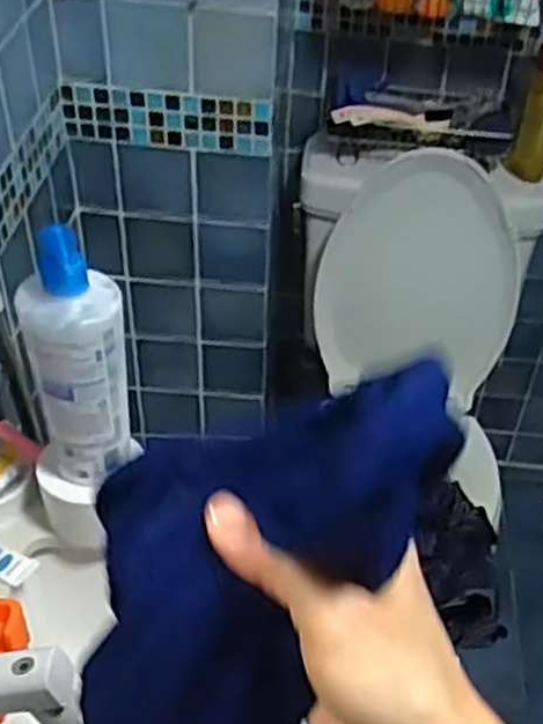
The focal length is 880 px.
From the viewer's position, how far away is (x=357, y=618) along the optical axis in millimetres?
274

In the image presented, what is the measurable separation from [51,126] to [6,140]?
0.475ft

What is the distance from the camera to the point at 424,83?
1550 mm

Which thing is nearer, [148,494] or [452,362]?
[148,494]

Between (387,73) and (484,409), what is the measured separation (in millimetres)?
754

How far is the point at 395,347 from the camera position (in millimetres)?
1549

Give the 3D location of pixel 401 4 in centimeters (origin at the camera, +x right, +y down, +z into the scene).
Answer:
(19.6, -51.6, 141.4)

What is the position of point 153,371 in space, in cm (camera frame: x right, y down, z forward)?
(-18.9, 2.1, 147.1)

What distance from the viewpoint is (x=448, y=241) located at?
1442 millimetres

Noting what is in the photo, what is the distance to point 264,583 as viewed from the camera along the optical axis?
285 mm

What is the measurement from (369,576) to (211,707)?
0.249 feet

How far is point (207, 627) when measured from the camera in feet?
0.953

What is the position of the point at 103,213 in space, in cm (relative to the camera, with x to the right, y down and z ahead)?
(-22.6, -19.5, 128.8)

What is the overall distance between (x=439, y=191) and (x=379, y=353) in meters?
0.298

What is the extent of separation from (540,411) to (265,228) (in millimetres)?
975

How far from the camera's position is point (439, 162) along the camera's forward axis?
1415 mm

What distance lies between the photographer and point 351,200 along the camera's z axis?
4.927ft

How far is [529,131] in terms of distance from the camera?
1497mm

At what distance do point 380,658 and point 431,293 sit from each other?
1.259 meters
